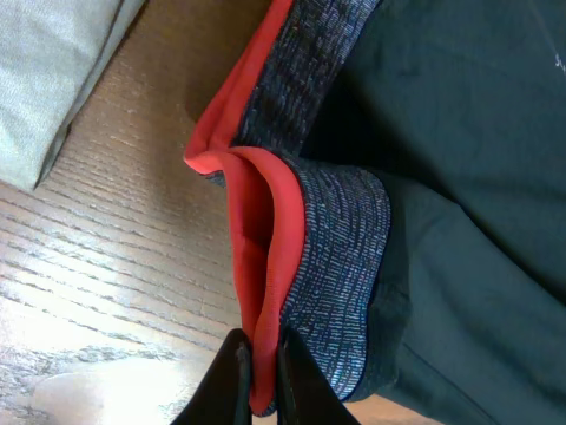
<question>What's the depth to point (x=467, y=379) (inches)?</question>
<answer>10.2 inches.</answer>
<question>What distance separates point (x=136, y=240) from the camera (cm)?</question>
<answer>18.3 centimeters.</answer>
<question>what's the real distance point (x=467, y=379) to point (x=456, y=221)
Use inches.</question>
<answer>4.3 inches.</answer>
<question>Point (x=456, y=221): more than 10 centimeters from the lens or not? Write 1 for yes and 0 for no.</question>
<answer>1</answer>
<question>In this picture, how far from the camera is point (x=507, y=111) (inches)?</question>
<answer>9.4 inches.</answer>
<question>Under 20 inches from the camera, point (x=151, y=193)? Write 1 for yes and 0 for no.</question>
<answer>1</answer>
